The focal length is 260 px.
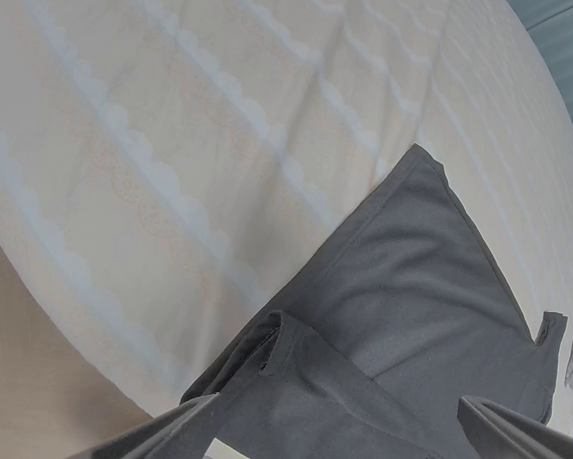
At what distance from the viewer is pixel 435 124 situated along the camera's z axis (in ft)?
0.823

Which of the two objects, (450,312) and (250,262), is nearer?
(250,262)

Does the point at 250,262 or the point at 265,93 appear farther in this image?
the point at 265,93

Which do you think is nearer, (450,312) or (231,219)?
(231,219)

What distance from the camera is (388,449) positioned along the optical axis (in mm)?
160

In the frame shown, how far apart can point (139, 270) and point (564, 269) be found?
732 millimetres

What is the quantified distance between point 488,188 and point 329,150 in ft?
0.765

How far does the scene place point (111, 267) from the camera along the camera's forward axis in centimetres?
14.5

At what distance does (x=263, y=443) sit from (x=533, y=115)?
2.454 feet

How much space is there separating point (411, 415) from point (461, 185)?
0.835ft

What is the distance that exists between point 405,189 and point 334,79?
0.118 meters

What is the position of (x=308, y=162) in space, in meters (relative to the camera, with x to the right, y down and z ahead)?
(0.016, -0.050, 0.195)

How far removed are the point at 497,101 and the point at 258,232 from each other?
1.498ft

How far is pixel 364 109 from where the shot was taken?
22.0cm

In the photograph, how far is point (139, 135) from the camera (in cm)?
16.1

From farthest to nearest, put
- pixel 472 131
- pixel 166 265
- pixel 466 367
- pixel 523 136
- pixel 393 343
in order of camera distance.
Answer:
pixel 523 136, pixel 472 131, pixel 466 367, pixel 393 343, pixel 166 265

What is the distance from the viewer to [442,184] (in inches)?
8.98

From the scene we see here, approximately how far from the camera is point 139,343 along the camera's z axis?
0.466 feet

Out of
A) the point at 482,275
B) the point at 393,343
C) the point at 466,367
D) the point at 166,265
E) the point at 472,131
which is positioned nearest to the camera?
the point at 166,265

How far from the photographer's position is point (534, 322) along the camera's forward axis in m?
0.281

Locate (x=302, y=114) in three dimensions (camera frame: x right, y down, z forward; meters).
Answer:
(0.010, -0.091, 0.199)

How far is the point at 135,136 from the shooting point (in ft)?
0.527

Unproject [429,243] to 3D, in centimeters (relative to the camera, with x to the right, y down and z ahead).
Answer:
(12.8, 1.0, 21.0)
